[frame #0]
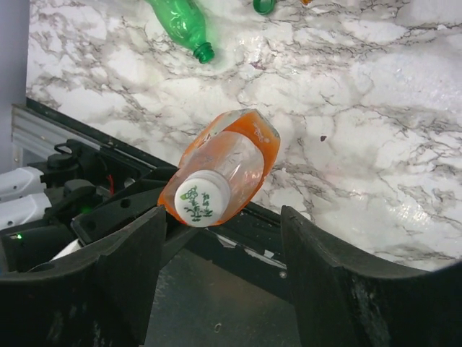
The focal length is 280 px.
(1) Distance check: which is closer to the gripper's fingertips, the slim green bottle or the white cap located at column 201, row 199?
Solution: the white cap
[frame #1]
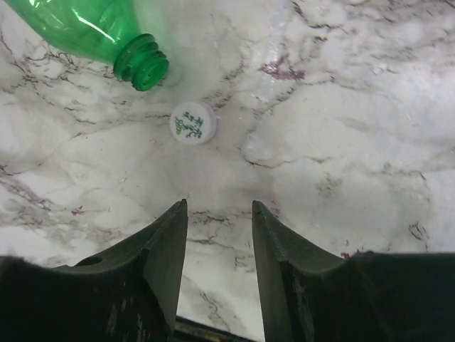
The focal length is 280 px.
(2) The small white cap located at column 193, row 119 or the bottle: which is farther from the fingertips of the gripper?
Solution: the bottle
